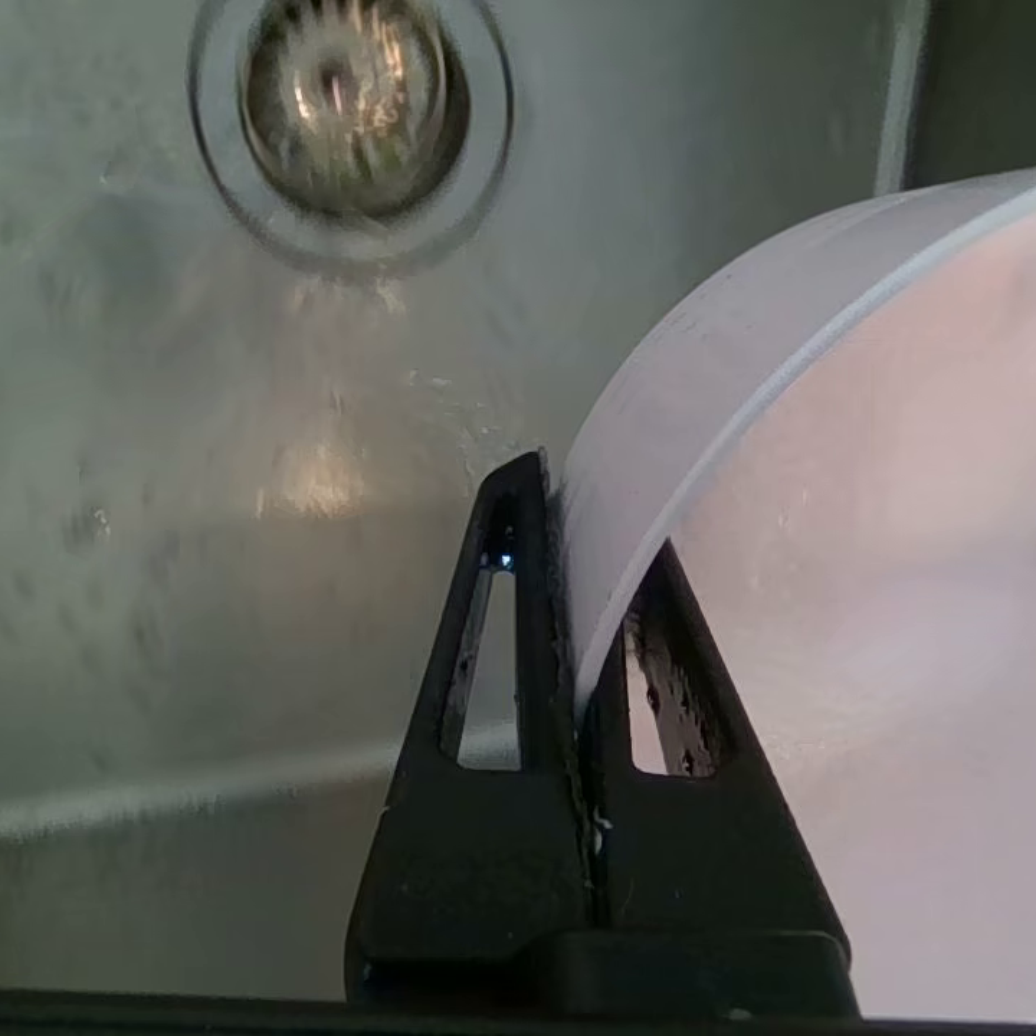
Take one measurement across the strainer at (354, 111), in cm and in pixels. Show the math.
Real size ≈ 8.1 cm
Edge pixels: (242, 111), (466, 111)
Apparent size = 466 - 242 = 224 px
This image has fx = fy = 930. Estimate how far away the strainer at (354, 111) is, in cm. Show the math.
Distance from the camera = focal length × real size / apparent size = 930 × 8.1 / 224 = 33.6 cm
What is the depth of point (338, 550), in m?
0.374
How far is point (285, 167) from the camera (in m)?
0.329
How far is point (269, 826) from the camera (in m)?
0.374
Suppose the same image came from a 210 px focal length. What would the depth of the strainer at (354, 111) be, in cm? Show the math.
Distance from the camera = focal length × real size / apparent size = 210 × 8.1 / 224 = 7.6 cm
